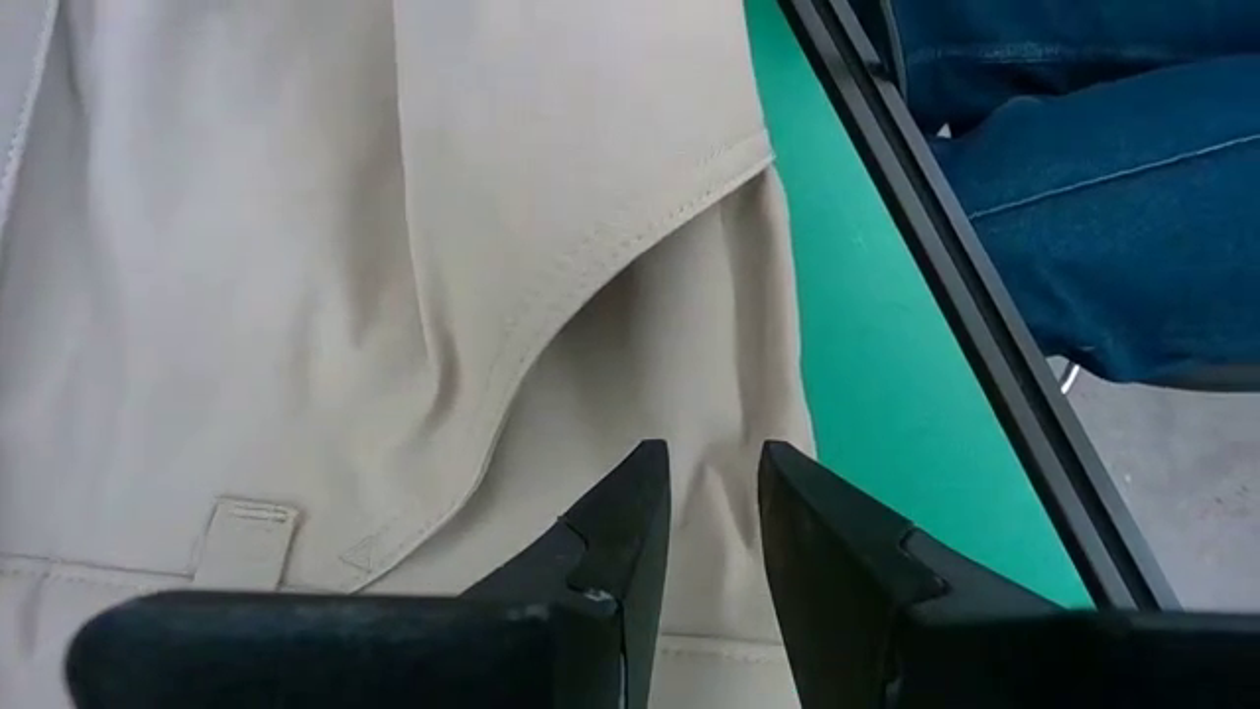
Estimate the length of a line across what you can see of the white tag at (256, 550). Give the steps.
Physical size ≈ 1.9 cm
Edge pixels: (205, 536), (285, 559)
Apparent size = √((285 − 205)² + (559 − 536)²) = 83 px
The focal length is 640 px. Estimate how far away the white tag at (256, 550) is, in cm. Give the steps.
Depth = focal length × physical size / apparent size = 640 × 1.9 / 83 = 14.7 cm
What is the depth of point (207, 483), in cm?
14.5
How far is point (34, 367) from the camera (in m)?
0.15
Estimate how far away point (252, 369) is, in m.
0.15
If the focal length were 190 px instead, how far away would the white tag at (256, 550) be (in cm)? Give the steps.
Depth = focal length × physical size / apparent size = 190 × 1.9 / 83 = 4.3 cm
